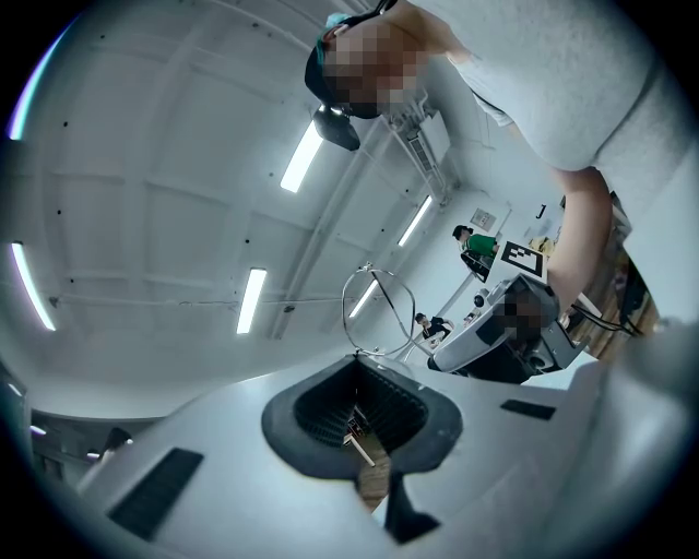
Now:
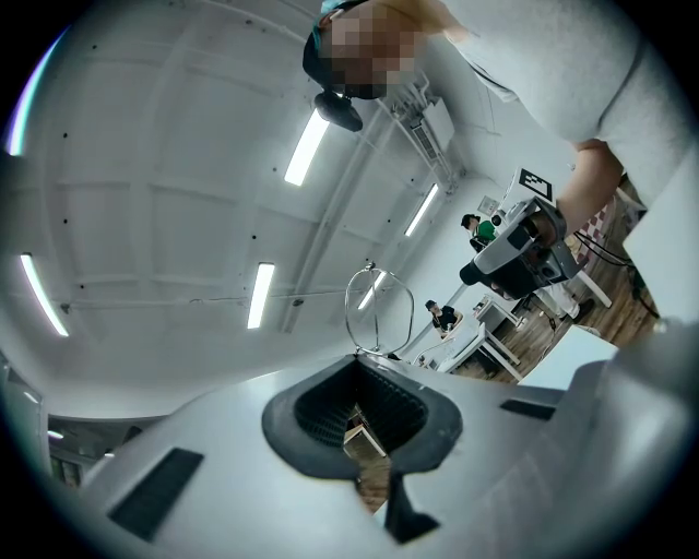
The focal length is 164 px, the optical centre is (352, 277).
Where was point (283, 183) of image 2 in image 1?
[279, 189]
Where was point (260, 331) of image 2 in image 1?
[249, 336]
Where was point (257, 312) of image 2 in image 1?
[247, 317]
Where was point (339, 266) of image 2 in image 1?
[331, 274]
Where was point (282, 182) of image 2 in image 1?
[278, 188]
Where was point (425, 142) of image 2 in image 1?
[421, 154]
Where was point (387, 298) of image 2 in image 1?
[378, 307]
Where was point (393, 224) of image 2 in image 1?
[387, 233]
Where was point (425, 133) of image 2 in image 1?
[421, 145]
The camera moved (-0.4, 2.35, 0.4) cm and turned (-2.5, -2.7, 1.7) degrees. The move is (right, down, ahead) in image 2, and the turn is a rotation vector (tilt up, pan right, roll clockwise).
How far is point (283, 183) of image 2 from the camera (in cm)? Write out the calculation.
In image 1: (279, 189)
Lens distortion: too large to triangulate
Depth ≈ 208.0 cm
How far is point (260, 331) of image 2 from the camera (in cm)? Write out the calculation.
In image 1: (249, 336)
Lens distortion: too large to triangulate
Depth ≈ 329.2 cm
